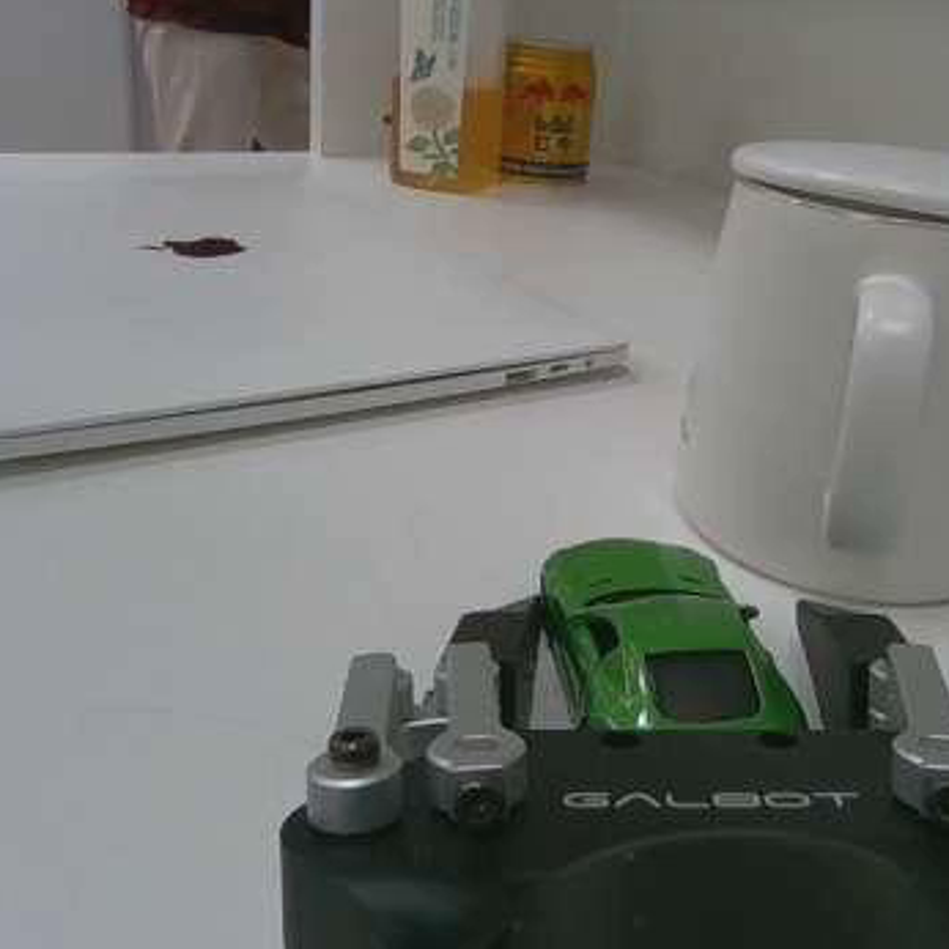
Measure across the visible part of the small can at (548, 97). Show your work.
True size ~ 8.5 cm
Endpoints: (546, 177), (551, 43)
Size in the image = sqrt((551 - 546)**2 + (177 - 43)**2) = 134 px
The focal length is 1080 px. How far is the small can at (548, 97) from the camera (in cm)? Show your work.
Depth = focal length * true size / size in the image = 1080 * 8.5 / 134 = 68.5 cm
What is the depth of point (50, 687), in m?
0.195
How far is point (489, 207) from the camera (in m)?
0.639
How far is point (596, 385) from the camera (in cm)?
36.9
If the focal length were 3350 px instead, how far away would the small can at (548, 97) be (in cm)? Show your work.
Depth = focal length * true size / size in the image = 3350 * 8.5 / 134 = 212.5 cm
